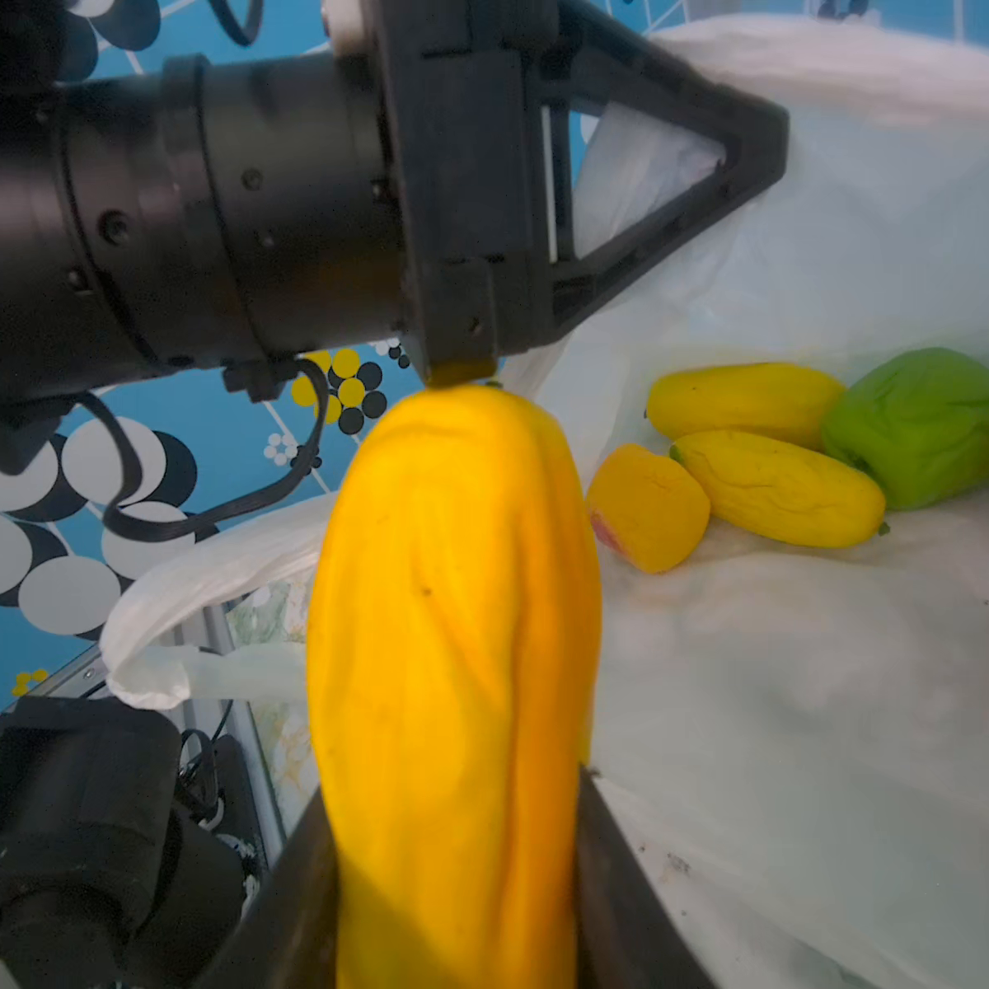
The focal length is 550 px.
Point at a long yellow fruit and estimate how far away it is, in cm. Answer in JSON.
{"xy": [457, 599], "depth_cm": 7.6}
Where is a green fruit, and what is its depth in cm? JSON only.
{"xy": [929, 420], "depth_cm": 26.7}
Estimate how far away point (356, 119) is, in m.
0.10
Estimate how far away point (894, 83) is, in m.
0.12
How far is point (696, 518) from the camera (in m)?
0.32
